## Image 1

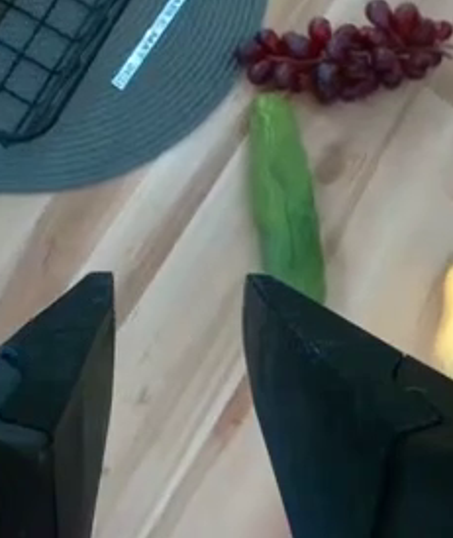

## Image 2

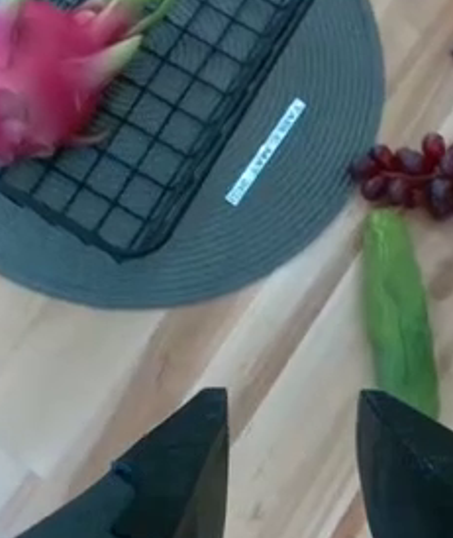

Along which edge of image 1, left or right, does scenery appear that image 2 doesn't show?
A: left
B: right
B: right
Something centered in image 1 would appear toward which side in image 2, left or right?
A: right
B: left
A: right
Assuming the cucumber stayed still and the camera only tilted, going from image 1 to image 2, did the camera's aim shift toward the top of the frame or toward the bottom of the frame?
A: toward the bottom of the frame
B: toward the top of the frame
B: toward the top of the frame
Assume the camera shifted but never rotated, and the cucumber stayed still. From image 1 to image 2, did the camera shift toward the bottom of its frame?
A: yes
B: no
B: no
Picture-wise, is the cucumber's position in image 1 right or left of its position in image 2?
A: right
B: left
B: left
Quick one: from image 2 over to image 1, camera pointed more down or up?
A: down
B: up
A: down
